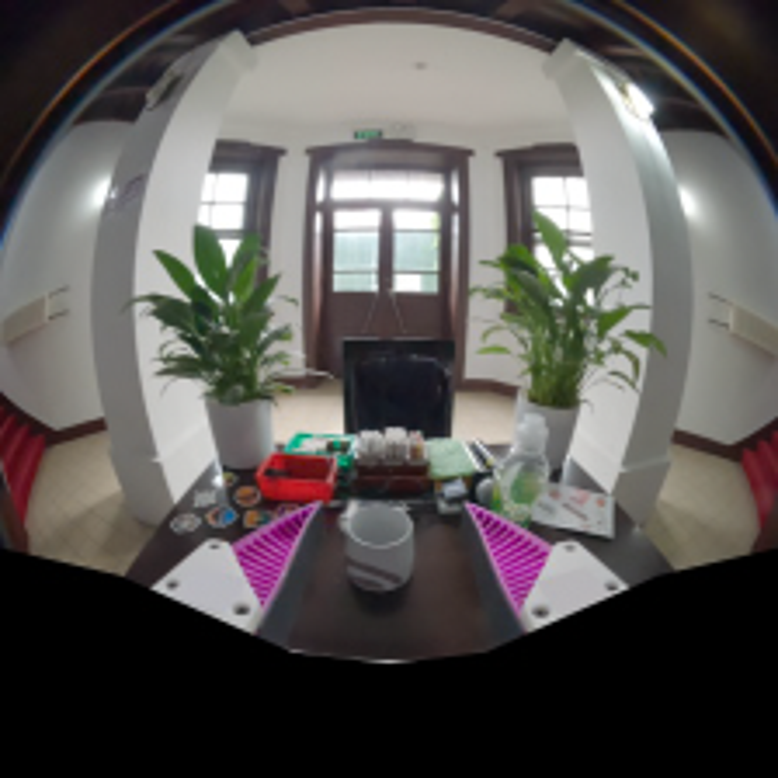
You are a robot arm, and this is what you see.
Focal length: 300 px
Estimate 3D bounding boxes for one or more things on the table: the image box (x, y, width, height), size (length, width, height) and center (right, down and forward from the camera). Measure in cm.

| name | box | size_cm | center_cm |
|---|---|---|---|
| gray ceramic mug | [340, 504, 73, 86] | [8.9, 8.3, 9.2] | [-1.5, 21.4, 35.9] |

